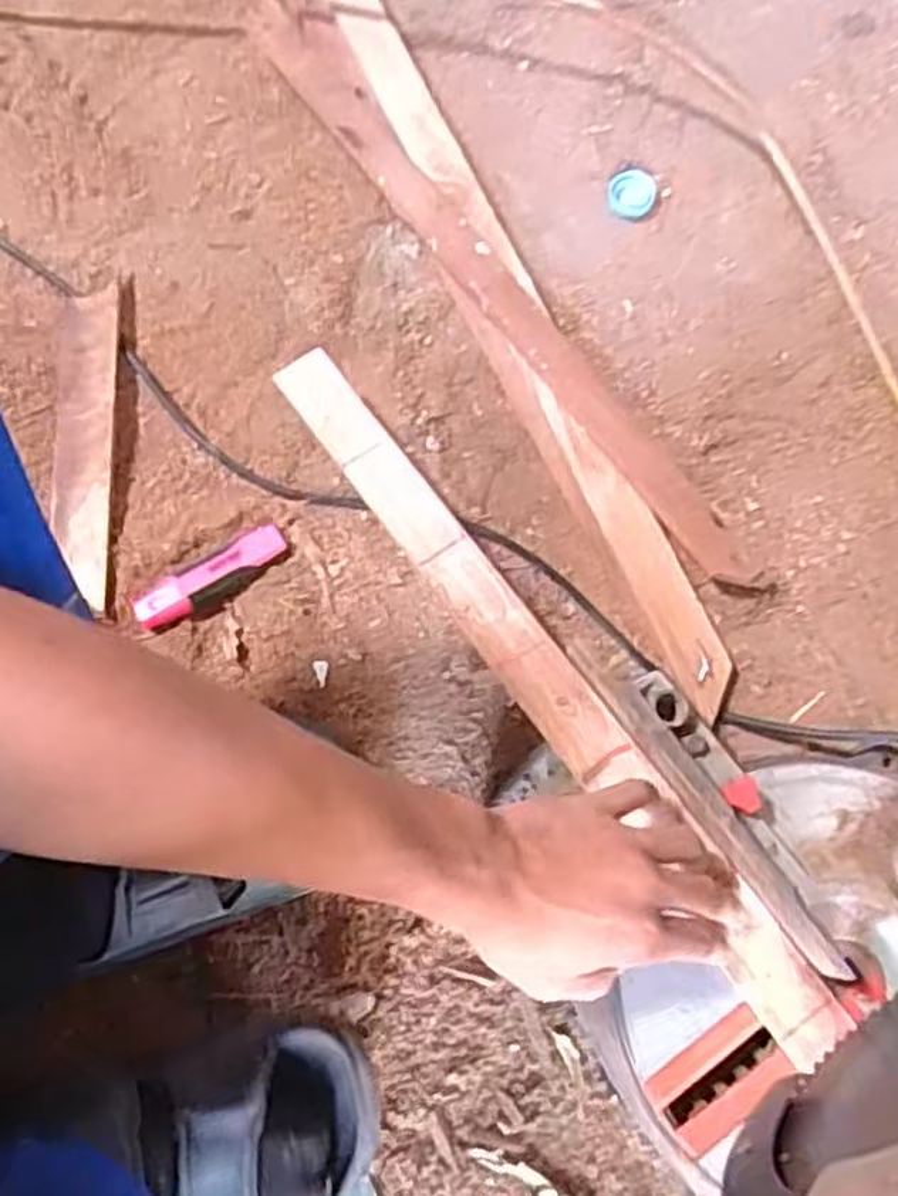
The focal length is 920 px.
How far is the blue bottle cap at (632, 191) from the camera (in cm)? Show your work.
Edges: (632, 168), (632, 221)
Real span ≈ 3.8 cm
Span in pixels = 221 - 168 = 53 px
Depth = focal length × real span / span in pixels = 920 × 3.8 / 53 = 66.0 cm
